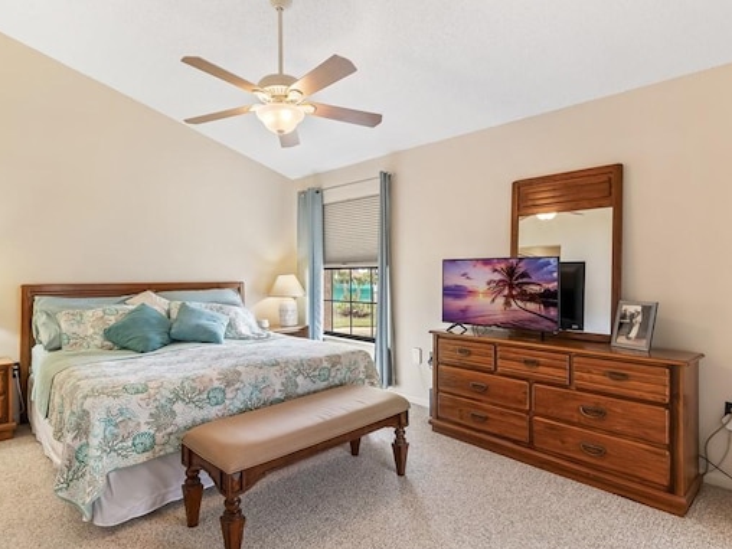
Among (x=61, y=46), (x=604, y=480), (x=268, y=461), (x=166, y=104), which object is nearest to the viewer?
(x=268, y=461)

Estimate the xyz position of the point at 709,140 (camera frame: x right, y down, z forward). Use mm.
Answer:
(2067, -810, 2761)

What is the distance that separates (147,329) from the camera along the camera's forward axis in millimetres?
3276

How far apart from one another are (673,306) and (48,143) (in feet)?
16.4

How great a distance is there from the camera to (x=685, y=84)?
283 cm

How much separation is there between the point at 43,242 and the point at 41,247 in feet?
0.14

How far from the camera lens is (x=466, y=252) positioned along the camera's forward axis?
154 inches

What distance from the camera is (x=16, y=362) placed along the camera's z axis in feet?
11.6

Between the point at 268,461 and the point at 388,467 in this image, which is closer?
the point at 268,461

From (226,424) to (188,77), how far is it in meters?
2.92

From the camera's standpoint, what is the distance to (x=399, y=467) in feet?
9.15

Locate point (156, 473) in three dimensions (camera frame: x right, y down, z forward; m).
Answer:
(-1.15, 1.09, 2.32)

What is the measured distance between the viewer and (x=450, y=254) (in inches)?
158

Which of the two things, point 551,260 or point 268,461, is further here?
point 551,260

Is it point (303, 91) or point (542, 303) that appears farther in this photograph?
point (542, 303)

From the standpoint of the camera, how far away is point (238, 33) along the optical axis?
9.69 ft

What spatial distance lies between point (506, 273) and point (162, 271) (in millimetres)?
3343

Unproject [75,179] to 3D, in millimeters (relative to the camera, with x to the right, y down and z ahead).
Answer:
(-2666, -873, 3832)

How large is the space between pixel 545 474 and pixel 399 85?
114 inches

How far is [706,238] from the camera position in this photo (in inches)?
109

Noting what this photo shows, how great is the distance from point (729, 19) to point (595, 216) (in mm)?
1237

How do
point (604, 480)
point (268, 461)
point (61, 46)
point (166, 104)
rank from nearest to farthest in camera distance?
point (268, 461), point (604, 480), point (61, 46), point (166, 104)

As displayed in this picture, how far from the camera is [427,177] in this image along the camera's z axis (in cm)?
418
